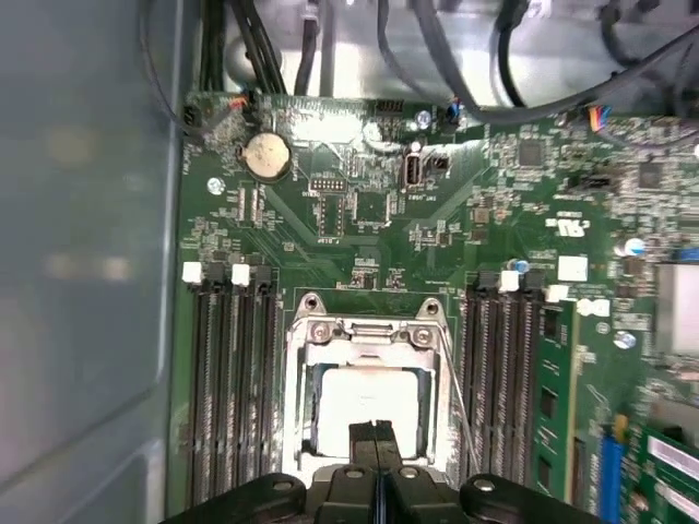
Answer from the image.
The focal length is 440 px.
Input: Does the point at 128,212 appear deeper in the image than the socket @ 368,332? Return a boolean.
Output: False
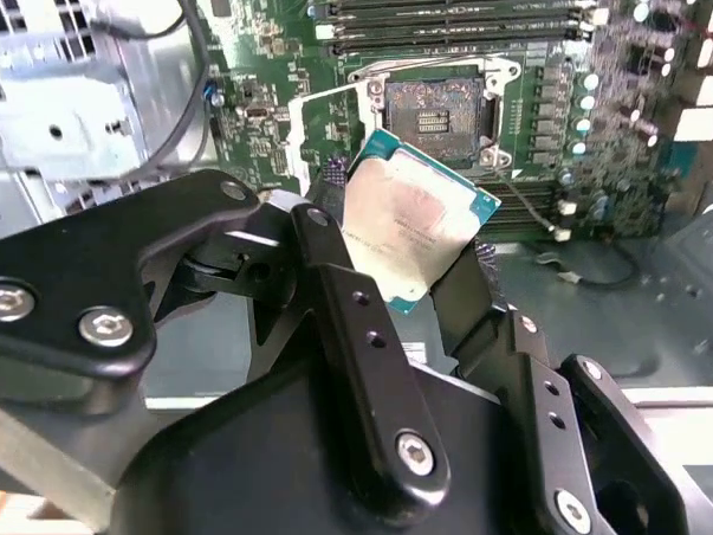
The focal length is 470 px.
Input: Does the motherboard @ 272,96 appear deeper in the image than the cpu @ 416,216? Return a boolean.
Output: True
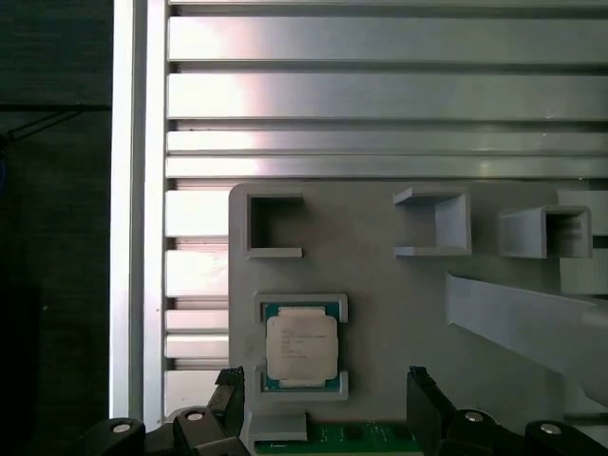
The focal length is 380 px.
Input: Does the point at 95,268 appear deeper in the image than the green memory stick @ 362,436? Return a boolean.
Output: True
